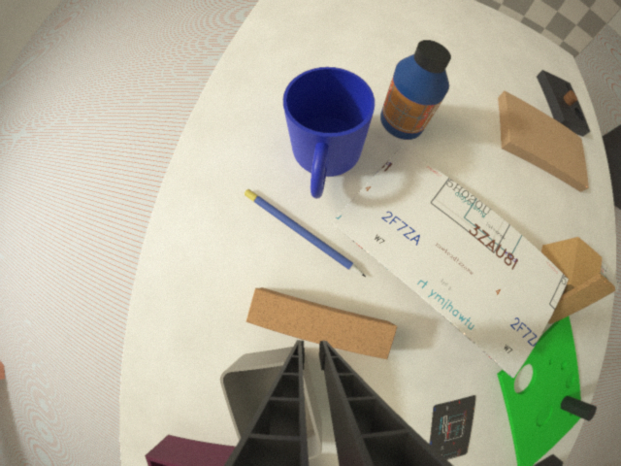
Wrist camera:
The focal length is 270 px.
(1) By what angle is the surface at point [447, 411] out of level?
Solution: about 0°
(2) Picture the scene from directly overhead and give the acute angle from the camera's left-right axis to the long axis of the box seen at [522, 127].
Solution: about 16°
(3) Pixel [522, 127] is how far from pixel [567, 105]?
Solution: about 6.3 inches
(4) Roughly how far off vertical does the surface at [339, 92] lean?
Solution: about 0°
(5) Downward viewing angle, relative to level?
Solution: about 80°
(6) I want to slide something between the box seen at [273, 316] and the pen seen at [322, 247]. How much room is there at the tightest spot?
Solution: about 1.4 inches
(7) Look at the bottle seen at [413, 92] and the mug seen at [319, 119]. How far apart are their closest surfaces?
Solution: about 1.2 inches
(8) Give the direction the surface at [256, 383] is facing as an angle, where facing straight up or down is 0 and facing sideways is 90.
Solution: about 0°
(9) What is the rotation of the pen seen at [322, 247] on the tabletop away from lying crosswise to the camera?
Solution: about 36°
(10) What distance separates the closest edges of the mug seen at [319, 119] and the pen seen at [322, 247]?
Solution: about 1.3 inches
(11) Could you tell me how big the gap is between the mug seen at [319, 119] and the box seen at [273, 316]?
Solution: about 3.4 inches
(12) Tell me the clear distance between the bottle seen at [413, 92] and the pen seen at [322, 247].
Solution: about 5.6 inches
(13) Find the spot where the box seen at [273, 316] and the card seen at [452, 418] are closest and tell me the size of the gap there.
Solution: about 3.7 inches
